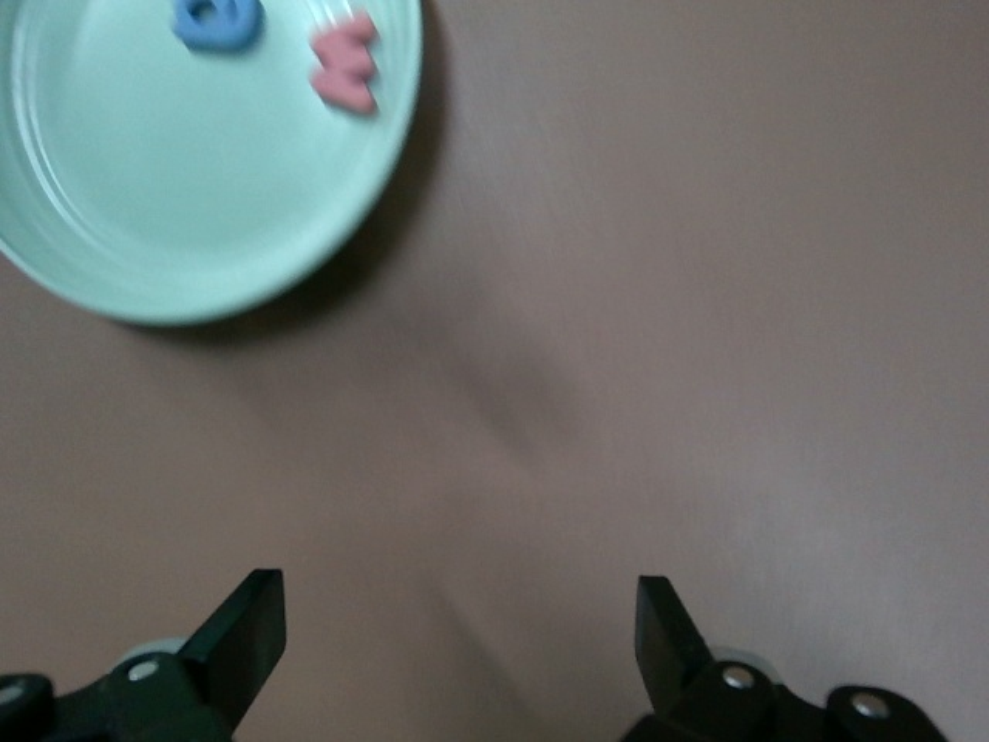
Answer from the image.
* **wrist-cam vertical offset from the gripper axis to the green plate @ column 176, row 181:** up 13.5 centimeters
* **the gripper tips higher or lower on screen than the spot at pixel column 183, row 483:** lower
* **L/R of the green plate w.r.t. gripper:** left
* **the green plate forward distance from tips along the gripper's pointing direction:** 9.2 centimeters
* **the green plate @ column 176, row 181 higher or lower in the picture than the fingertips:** higher
